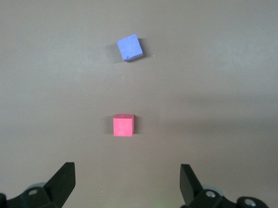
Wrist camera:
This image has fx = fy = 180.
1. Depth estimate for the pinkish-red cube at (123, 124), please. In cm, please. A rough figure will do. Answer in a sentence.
Measured from the camera, the pinkish-red cube at (123, 124) is 56cm away.
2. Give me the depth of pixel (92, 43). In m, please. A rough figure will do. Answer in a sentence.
From where the picture was taken, pixel (92, 43) is about 0.58m away.
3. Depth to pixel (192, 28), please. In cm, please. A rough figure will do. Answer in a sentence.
The range from the camera to pixel (192, 28) is 56cm.
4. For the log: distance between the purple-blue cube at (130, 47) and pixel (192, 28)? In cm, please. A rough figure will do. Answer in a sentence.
The direct distance between the purple-blue cube at (130, 47) and pixel (192, 28) works out to 21cm.
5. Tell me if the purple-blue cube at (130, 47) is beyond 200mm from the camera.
Yes.
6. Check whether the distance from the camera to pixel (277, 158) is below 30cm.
No.
